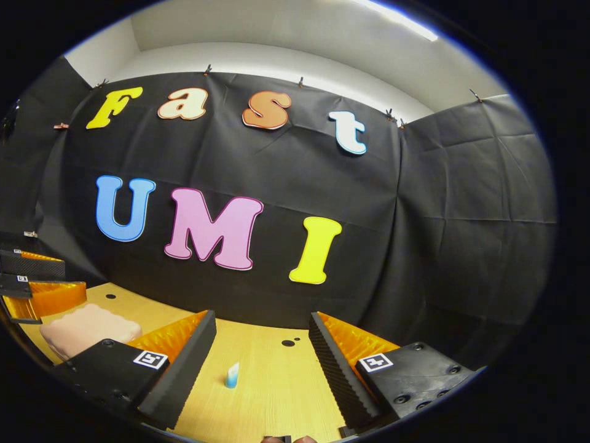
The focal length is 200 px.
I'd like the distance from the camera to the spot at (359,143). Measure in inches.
32.0 in.

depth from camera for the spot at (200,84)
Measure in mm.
636 mm.

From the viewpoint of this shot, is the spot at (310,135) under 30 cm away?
No.

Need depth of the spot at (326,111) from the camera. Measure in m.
0.793 m.

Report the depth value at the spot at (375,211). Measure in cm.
83.7 cm.

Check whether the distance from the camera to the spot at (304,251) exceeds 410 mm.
Yes.

